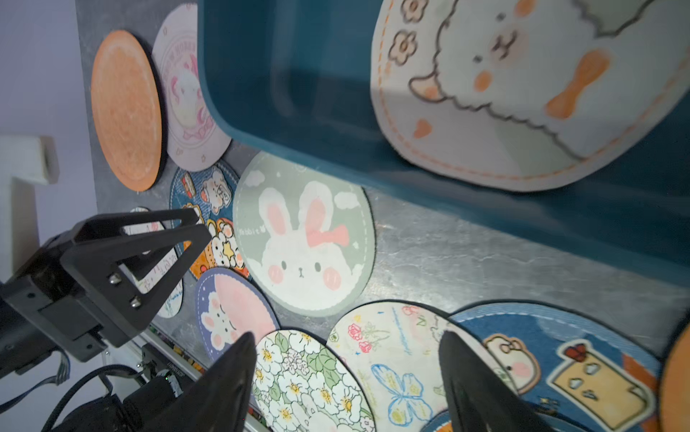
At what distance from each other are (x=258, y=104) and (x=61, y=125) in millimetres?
478

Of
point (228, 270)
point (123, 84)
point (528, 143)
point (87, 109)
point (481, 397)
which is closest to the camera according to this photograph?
point (481, 397)

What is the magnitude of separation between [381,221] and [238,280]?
0.207 meters

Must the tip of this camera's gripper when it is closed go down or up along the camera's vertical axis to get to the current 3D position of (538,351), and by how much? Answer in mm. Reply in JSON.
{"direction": "down", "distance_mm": 42}

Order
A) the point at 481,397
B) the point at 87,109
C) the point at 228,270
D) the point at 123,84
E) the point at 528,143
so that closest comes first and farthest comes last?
1. the point at 481,397
2. the point at 528,143
3. the point at 228,270
4. the point at 123,84
5. the point at 87,109

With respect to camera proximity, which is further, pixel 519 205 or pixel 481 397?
pixel 519 205

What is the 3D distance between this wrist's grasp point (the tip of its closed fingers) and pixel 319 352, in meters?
0.196

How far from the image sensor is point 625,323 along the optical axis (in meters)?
0.151

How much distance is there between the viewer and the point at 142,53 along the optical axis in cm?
31.6

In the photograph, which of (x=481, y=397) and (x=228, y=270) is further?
(x=228, y=270)

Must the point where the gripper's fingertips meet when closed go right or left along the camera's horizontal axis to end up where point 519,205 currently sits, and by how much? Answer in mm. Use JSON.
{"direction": "right", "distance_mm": 97}

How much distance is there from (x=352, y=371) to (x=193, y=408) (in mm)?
219

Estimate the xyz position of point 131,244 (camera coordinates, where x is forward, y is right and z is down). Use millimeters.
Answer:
(181, -160, 23)

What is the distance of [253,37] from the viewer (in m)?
0.204

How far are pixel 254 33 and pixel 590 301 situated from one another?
309 millimetres

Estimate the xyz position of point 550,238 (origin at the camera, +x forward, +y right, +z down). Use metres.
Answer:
(0.103, 0.088, 0.011)

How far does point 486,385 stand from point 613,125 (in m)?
0.159

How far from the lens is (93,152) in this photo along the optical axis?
0.448m

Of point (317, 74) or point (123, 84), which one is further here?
point (123, 84)

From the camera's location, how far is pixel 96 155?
0.445 m

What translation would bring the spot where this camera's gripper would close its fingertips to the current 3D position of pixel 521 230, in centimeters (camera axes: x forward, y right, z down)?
(1.3, 7.9, -4.3)

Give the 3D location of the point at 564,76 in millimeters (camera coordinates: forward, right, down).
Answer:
(142, 130, -75)

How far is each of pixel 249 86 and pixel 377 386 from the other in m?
0.290

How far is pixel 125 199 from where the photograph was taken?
1.377ft

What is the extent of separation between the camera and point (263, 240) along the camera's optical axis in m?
0.278

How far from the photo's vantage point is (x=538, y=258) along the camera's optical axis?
16.5 centimetres

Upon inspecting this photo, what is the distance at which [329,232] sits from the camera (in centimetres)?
23.6
